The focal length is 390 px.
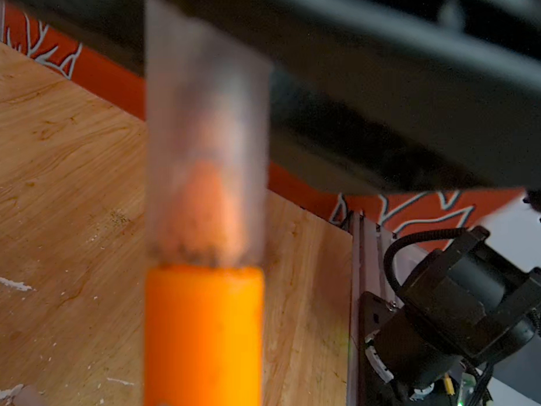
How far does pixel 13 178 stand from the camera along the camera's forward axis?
371 mm

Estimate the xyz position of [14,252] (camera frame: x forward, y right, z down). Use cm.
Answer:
(30.2, -22.2, 3.9)

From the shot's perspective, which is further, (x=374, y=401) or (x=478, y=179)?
(x=374, y=401)

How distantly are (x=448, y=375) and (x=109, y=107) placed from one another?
0.556 m

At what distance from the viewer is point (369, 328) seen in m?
0.455

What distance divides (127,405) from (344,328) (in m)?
0.261

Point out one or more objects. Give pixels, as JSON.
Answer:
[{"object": "pen cap", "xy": [207, 147]}]

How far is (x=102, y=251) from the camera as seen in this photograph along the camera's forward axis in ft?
1.165

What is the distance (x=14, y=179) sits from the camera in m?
0.372

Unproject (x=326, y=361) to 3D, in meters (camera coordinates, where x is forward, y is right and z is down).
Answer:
(0.390, 0.052, 0.145)

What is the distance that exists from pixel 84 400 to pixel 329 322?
0.897 feet

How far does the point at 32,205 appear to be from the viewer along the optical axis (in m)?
0.356

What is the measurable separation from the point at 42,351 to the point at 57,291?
56 mm

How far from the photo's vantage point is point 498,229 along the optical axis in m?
0.351

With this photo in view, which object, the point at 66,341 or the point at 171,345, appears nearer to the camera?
the point at 171,345

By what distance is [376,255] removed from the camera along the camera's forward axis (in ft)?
2.029

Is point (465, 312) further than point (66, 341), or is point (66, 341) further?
point (465, 312)

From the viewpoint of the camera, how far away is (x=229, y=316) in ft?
0.152
